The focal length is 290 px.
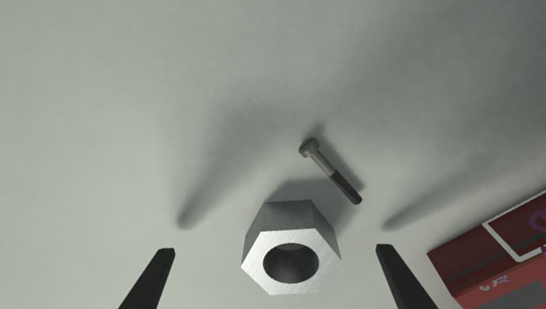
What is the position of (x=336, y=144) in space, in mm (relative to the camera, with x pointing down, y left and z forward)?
(-4, -23, 103)

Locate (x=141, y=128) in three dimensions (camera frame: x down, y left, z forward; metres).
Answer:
(-0.009, 0.046, 0.101)

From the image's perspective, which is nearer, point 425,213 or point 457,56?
point 457,56

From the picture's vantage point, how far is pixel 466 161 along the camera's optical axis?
0.105m

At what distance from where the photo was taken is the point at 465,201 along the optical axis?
11.3 cm

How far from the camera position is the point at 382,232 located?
0.121 meters

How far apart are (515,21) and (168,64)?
0.105 meters

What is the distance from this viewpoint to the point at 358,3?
83 mm

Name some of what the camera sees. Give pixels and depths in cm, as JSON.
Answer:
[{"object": "bolt", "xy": [313, 152], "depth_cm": 9.6}, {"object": "nut", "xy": [293, 263], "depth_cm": 12.0}]

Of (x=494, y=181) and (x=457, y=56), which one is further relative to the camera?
(x=494, y=181)

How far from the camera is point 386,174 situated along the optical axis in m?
0.108

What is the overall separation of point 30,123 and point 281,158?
8.8cm

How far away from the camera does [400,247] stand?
4.90 inches

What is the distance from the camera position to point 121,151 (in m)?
0.106

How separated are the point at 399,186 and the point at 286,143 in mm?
47

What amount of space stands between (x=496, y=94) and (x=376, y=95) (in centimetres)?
3.9

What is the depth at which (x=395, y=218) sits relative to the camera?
0.117 metres

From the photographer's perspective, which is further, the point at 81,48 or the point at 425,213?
the point at 425,213
